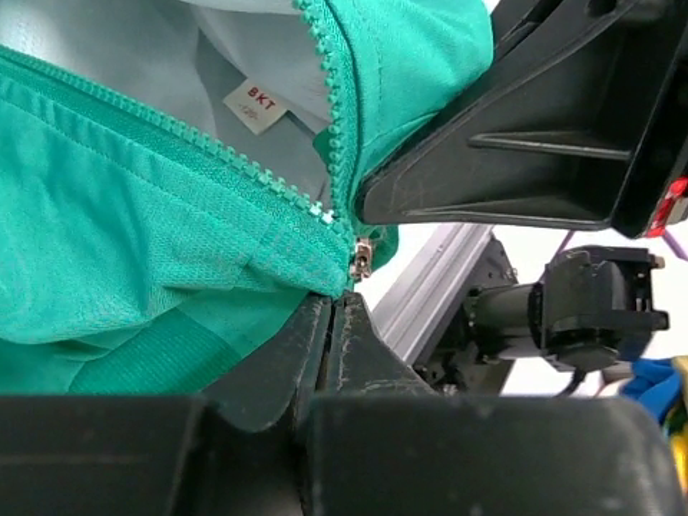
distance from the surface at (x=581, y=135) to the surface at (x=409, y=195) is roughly 0.06 m
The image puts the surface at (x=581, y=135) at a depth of 0.16 m.
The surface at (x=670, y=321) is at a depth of 0.37 m.
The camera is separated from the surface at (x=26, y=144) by 0.17 m.
